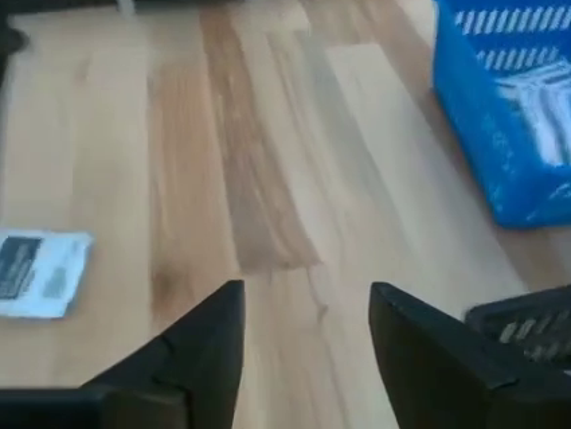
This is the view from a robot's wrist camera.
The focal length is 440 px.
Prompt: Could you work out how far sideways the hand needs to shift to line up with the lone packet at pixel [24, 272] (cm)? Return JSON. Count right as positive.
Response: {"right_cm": -13}

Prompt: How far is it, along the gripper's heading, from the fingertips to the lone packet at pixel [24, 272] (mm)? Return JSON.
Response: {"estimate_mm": 97}

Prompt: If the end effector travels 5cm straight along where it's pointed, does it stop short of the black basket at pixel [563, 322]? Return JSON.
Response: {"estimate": false}

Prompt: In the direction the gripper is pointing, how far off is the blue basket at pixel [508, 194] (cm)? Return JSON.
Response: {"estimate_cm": 10}

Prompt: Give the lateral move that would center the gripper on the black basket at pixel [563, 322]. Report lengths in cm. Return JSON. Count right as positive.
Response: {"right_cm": 9}

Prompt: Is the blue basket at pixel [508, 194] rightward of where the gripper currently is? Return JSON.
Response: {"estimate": true}

